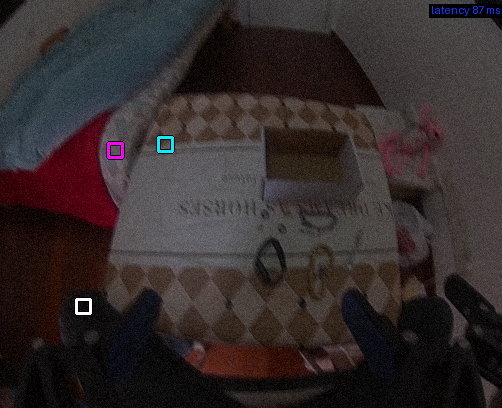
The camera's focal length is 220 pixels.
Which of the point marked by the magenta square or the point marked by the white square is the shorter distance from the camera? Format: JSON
{"result": "point marked by the white square"}
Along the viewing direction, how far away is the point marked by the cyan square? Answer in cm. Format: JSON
{"result_cm": 47.3}
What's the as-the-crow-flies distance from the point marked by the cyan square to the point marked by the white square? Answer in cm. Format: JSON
{"result_cm": 38.4}
